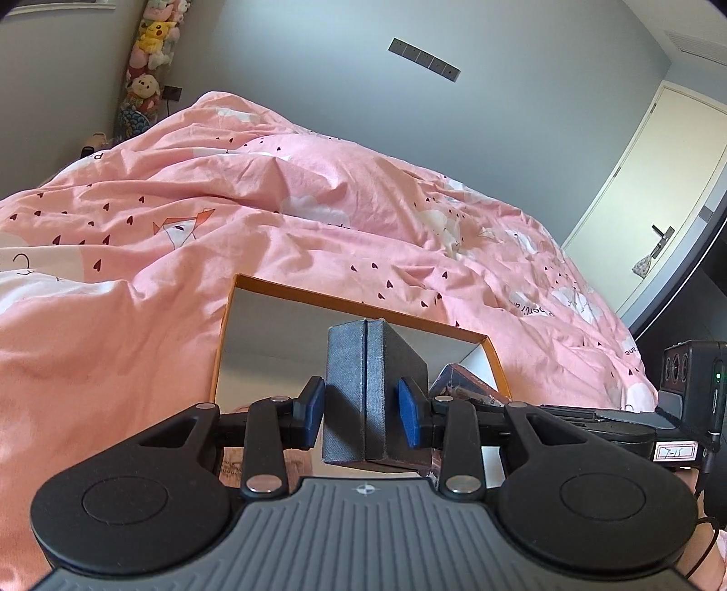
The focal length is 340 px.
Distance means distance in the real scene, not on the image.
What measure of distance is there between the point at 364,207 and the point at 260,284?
1.325ft

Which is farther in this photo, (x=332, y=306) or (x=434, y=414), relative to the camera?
(x=332, y=306)

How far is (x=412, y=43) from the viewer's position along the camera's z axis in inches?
58.06

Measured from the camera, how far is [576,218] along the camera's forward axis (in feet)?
7.48

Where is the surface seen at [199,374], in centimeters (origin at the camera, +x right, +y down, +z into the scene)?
(-16.8, 7.2, 31.1)

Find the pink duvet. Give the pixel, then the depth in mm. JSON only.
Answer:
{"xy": [227, 237], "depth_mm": 435}

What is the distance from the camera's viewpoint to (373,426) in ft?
0.40

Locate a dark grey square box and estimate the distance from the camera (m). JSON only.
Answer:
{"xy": [368, 387], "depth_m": 0.131}

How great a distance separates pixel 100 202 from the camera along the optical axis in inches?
14.40

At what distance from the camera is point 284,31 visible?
53.66 inches

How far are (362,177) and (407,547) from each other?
67.3cm

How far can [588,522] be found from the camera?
4.2cm

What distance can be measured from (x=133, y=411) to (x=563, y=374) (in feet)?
1.86

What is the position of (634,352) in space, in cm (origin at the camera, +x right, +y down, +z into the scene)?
(83.0, 14.8, 79.4)

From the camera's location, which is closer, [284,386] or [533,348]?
[284,386]

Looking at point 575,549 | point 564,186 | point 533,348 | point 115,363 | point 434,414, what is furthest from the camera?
point 564,186

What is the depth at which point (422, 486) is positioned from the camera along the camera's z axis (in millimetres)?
61

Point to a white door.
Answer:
(659, 191)

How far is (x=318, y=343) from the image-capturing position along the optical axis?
14.33 inches

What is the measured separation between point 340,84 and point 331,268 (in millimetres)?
1632
